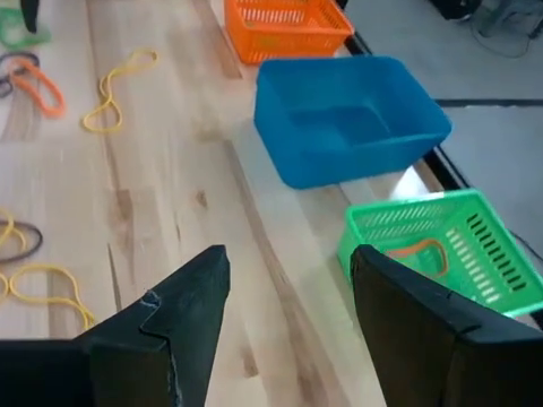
> nearer the camera? the point at (x=180, y=113) or the point at (x=428, y=75)
the point at (x=180, y=113)
> Estimate the real-world distance between the green basket at pixel (x=444, y=254) and the point at (x=208, y=58).
34.7 centimetres
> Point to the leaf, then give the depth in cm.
leaf not visible
